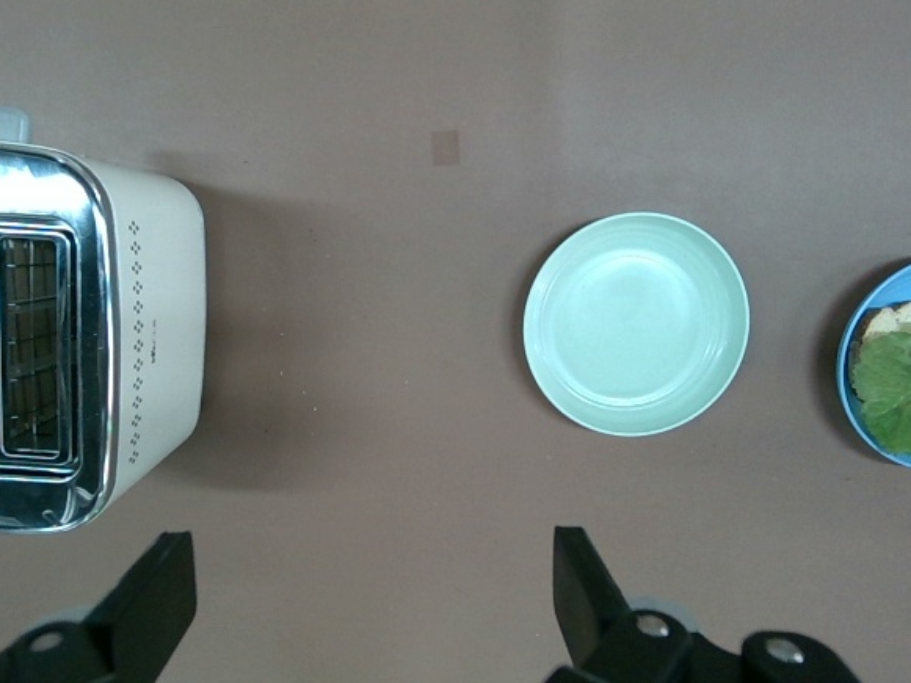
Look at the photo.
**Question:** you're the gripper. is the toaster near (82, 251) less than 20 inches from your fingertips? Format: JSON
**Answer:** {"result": true}

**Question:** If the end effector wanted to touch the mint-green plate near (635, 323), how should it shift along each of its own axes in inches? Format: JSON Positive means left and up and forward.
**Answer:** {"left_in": -8, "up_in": 1, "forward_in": 15}

